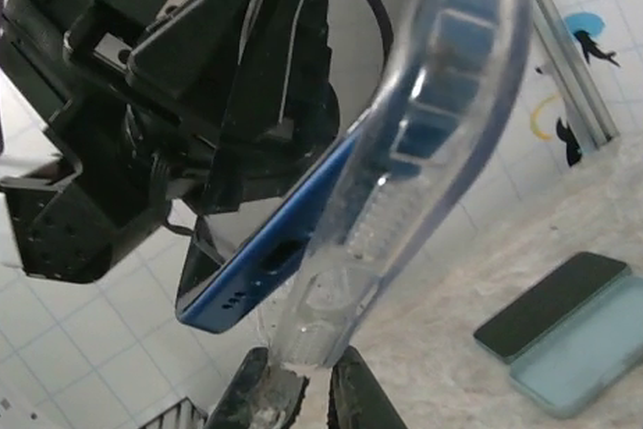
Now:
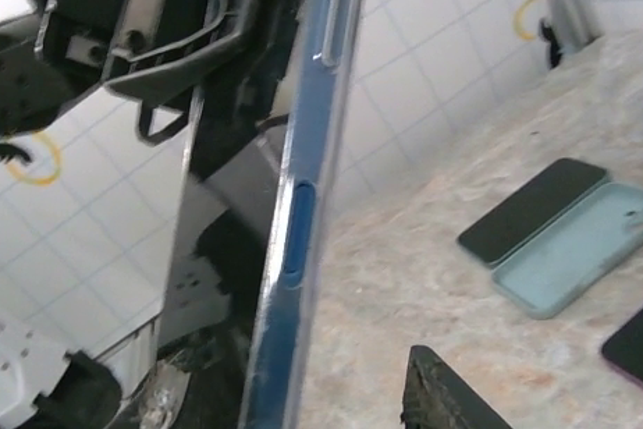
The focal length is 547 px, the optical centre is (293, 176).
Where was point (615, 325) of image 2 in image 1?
[640, 425]
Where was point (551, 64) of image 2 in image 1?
[569, 163]
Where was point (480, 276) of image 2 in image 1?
[498, 372]
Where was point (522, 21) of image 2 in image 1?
[538, 121]
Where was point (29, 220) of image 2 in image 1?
[47, 303]
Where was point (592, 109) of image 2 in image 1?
[610, 204]
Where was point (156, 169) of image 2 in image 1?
[175, 256]
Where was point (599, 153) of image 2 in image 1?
[618, 247]
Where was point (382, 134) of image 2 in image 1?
hidden
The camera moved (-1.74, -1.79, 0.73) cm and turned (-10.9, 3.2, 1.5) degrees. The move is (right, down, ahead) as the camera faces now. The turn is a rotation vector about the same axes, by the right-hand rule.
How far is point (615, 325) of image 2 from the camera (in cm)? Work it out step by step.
In image 1: (640, 425)
Lens distortion: small
With the camera's turn undone = (640, 425) rotated by (10.9, -3.2, -1.5) degrees = (584, 295)
Parallax in x = 584 - 615 = -31 px
Pixels from centre = 584 - 293 = 291 px
Depth = (focal length · move right - pixels from centre · move ahead) / parallax = (547 · (-1.74) - 291 · 0.73) / (-31) = (-951.78 - 212.43) / (-31) = -1164.21 / (-31) = 37.6 cm
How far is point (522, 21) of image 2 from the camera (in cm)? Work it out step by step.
In image 1: (538, 121)
Lens distortion: small
With the camera's turn undone = (538, 121) rotated by (10.9, -3.2, -1.5) degrees = (508, 9)
Parallax in x = 508 - 522 = -14 px
Pixels from centre = 508 - 293 = 215 px
Depth = (focal length · move right - pixels from centre · move ahead) / parallax = (547 · (-1.74) - 215 · 0.73) / (-14) = (-951.78 - 156.95) / (-14) = -1108.73 / (-14) = 79.2 cm
